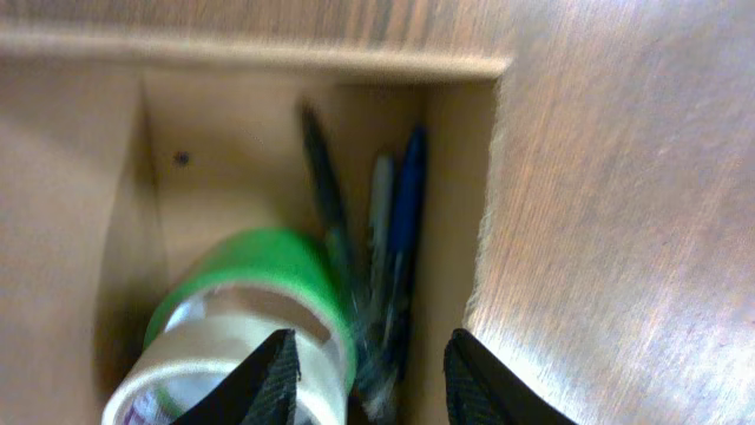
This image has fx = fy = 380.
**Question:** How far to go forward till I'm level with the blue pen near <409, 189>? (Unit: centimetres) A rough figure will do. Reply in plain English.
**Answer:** Looking down the gripper's axis, the fingertips are behind the blue pen near <409, 189> by 10 cm.

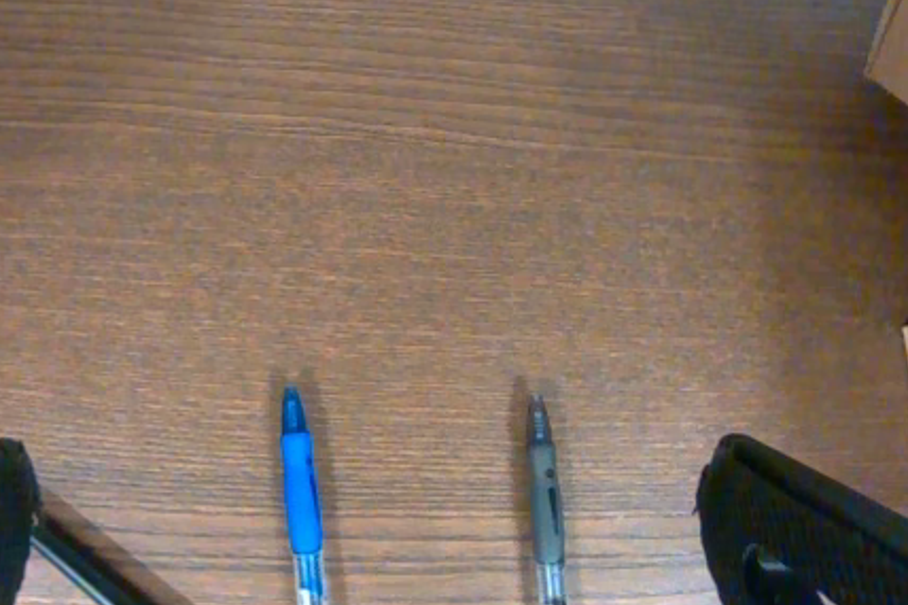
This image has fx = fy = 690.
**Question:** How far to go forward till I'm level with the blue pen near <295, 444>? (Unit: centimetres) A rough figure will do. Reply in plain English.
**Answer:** Looking down the gripper's axis, the fingertips are behind the blue pen near <295, 444> by 12 cm.

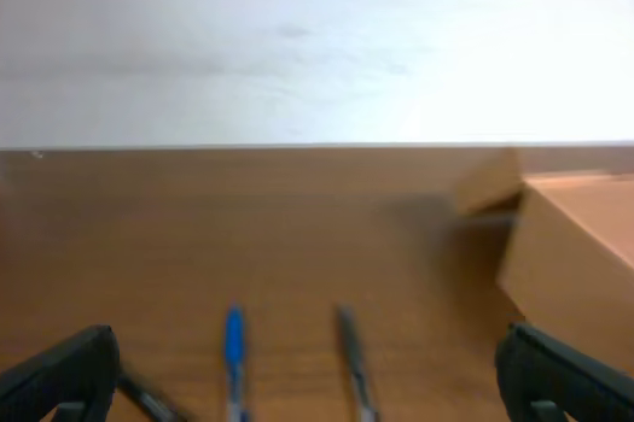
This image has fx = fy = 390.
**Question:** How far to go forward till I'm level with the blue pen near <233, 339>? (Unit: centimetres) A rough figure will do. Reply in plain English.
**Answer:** Looking down the gripper's axis, the fingertips are behind the blue pen near <233, 339> by 15 cm.

